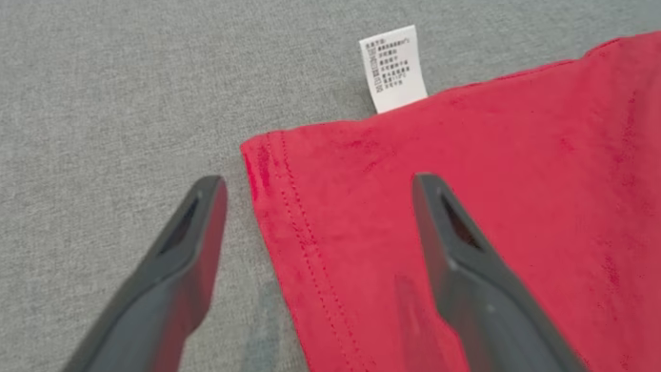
[request] Along the viewing direction, how far away is the point at (x=45, y=153)?
A) 55 mm
B) 203 mm
C) 106 mm
D) 391 mm
[reply] B
[request] Along the viewing direction, how far away is the point at (x=370, y=153)?
A) 191 mm
B) 92 mm
[reply] A
[request] Along the viewing direction, how far away is the point at (x=435, y=228)?
A) 286 mm
B) 130 mm
C) 193 mm
D) 88 mm
[reply] D
[request] Along the viewing direction, how far away is the point at (x=544, y=151)?
A) 192 mm
B) 518 mm
C) 117 mm
D) 316 mm
[reply] A
[request] Along the viewing direction, how far away is the point at (x=607, y=103)?
A) 199 mm
B) 319 mm
[reply] A
[request] Along the viewing direction, how far away is the point at (x=307, y=181)?
A) 185 mm
B) 387 mm
[reply] A
[request] What's the camera depth reading for the point at (x=552, y=16)?
A) 239 mm
B) 449 mm
C) 127 mm
[reply] A
